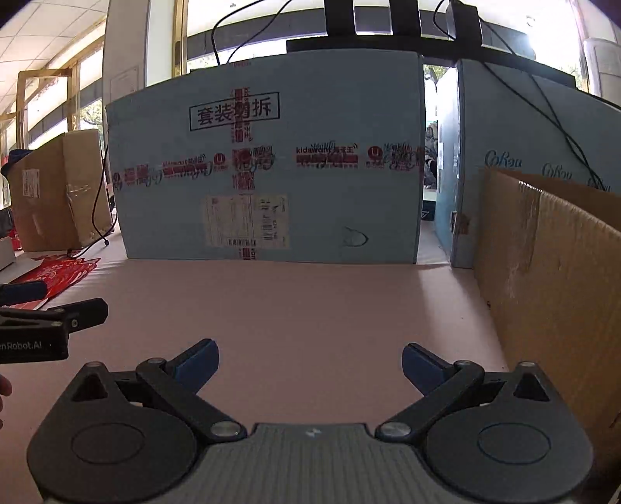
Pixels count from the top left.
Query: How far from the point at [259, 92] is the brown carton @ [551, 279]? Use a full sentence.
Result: The vector from the brown carton @ [551, 279] to the point at [259, 92] has a length of 35.5cm.
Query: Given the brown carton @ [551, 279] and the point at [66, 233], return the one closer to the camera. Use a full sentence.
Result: Comparing how far the brown carton @ [551, 279] and the point at [66, 233] are from the camera, the nearer is the brown carton @ [551, 279].
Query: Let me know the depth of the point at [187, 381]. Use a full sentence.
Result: The point at [187, 381] lies at roughly 9.9cm from the camera.
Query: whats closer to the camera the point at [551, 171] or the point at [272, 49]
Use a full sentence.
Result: Measured from the camera, the closer of the point at [551, 171] and the point at [272, 49] is the point at [551, 171].
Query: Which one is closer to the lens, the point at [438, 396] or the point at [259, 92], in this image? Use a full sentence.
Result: Looking at the point at [438, 396] and the point at [259, 92], the camera sits closer to the point at [438, 396].
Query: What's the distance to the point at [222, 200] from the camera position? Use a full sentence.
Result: In this image, the depth of the point at [222, 200] is roughly 37.3cm.
